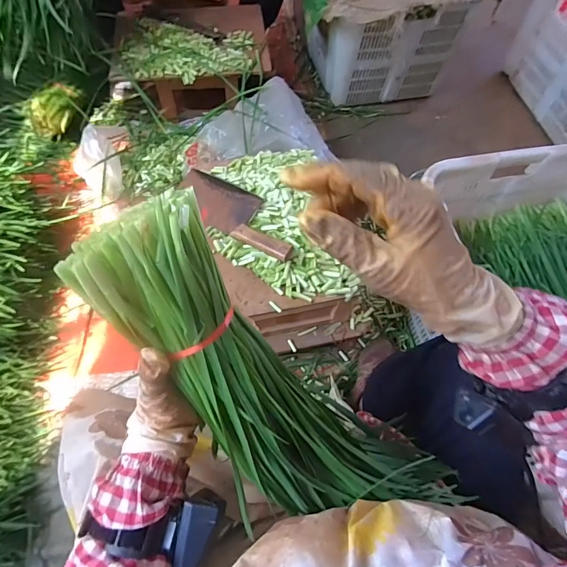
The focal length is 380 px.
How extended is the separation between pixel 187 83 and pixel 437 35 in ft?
2.419

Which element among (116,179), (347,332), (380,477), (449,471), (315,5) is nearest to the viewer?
(380,477)

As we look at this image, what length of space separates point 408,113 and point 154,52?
2.772 feet

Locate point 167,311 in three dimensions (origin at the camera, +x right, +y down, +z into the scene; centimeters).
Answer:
(-8.0, 1.9, 26.1)

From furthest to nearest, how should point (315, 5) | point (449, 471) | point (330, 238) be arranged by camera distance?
point (315, 5) → point (449, 471) → point (330, 238)

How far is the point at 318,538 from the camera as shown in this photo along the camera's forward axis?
0.946 ft

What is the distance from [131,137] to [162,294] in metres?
0.966

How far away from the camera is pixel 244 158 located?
31.47 inches

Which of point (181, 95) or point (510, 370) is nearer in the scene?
point (510, 370)

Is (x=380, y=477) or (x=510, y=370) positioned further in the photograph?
(x=380, y=477)

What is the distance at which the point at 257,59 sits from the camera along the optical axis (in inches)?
39.93

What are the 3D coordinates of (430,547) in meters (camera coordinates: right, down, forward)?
(0.105, 0.188, 0.272)

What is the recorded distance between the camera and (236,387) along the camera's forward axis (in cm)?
28.9

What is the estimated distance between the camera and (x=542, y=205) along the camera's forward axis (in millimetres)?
870

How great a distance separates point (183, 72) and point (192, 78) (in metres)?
0.024

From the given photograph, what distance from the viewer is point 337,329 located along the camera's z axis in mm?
783

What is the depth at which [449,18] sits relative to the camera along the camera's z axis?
1047 millimetres

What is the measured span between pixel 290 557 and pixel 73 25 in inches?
43.40

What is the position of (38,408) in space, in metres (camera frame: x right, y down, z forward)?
(-0.518, 0.264, 0.805)

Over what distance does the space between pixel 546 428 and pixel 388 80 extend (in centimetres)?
121.8

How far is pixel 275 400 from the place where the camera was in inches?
12.26

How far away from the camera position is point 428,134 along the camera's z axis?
1.324 meters

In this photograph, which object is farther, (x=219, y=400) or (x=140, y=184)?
(x=140, y=184)
